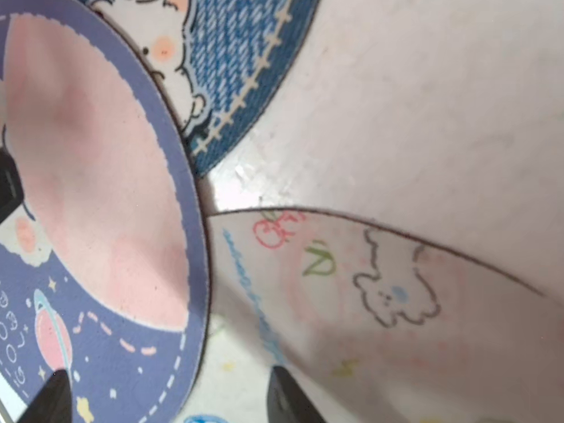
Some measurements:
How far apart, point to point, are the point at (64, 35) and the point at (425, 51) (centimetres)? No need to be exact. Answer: 11 centimetres
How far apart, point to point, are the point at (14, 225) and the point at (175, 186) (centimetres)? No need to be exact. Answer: 10 centimetres
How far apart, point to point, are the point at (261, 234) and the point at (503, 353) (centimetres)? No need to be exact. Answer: 6 centimetres
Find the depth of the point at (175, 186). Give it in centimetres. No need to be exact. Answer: 12 centimetres
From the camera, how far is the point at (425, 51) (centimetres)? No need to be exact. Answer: 9 centimetres
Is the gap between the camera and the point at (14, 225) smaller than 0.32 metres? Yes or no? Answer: yes
